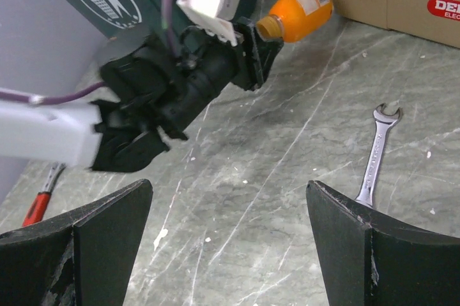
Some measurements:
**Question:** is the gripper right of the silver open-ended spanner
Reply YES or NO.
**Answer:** NO

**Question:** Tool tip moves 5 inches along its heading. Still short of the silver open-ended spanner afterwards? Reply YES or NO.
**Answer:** YES

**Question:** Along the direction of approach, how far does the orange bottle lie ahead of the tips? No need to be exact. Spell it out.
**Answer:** twelve inches

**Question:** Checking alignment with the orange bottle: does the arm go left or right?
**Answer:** right

